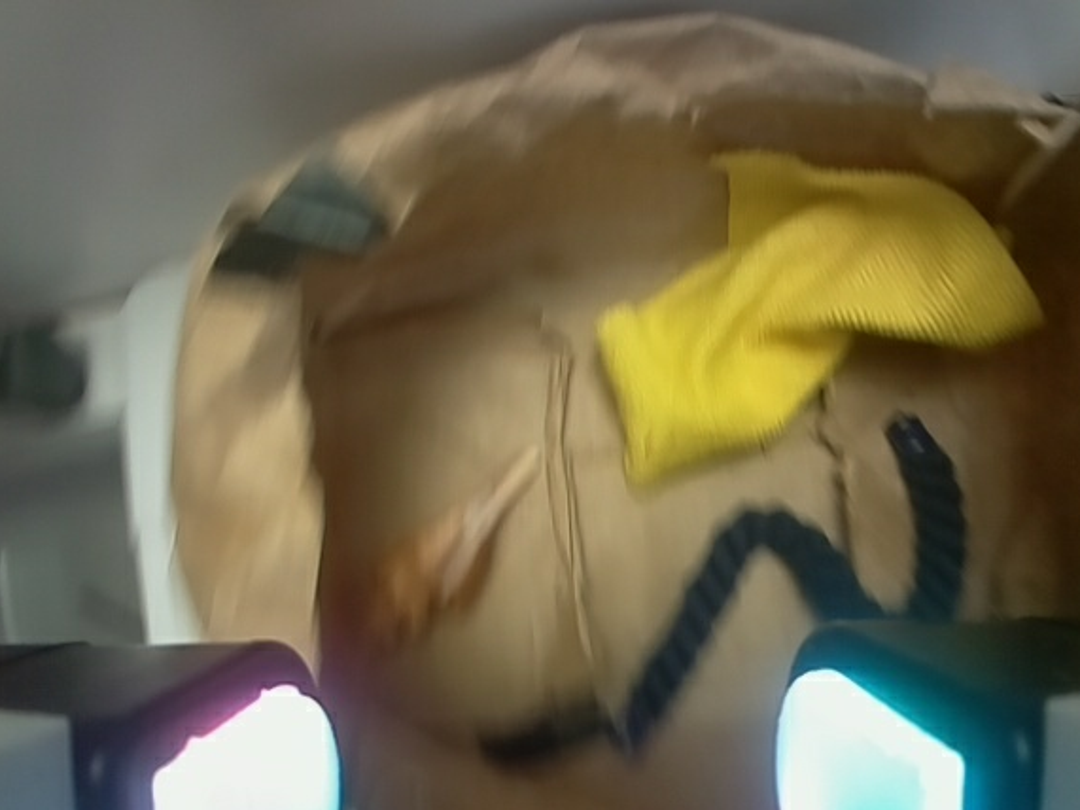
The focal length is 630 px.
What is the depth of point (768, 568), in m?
0.214
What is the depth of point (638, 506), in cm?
21.9
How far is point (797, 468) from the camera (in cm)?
21.8
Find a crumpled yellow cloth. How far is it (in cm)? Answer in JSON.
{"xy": [810, 322], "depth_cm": 18.9}
